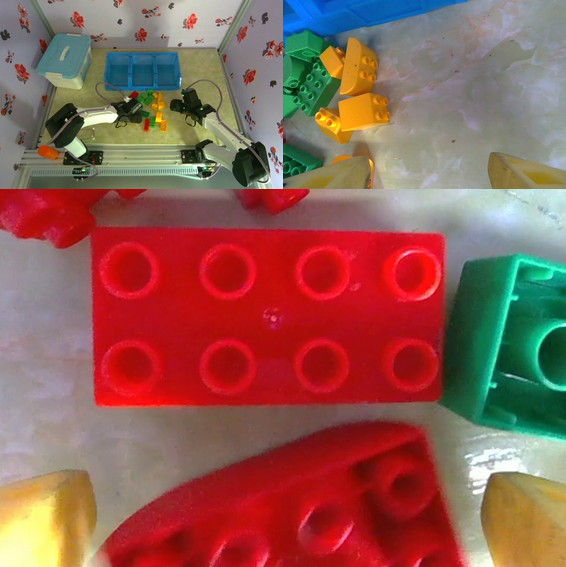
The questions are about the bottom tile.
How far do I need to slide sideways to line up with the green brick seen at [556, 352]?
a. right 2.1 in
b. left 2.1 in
a. right 2.1 in

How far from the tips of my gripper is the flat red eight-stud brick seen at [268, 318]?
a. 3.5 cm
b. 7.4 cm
a. 3.5 cm

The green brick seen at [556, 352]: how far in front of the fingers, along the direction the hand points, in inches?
0.3 in

